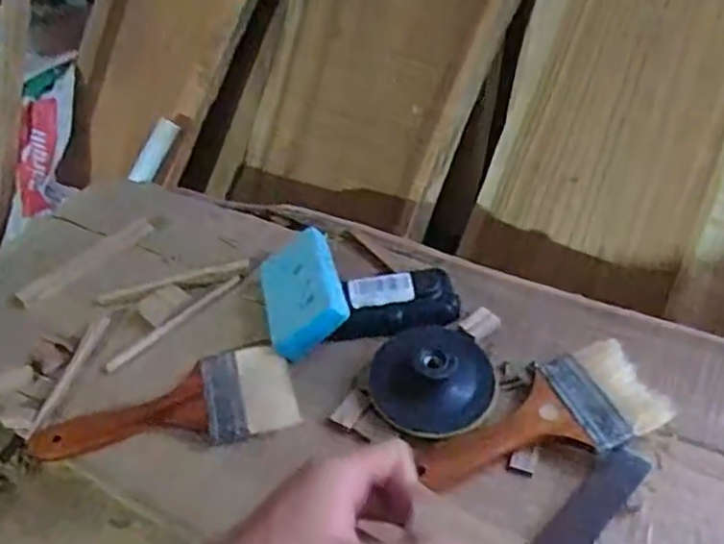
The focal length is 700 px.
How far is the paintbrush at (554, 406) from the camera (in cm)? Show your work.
Opposite edges: (420, 480), (655, 389)
Real span parallel to the image plane ≈ 16.5 cm
Span in pixels = √((655 - 420)² + (480 - 389)²) = 252 px
Distance from the camera = focal length · real span / span in pixels = 700 · 16.5 / 252 = 45.8 cm
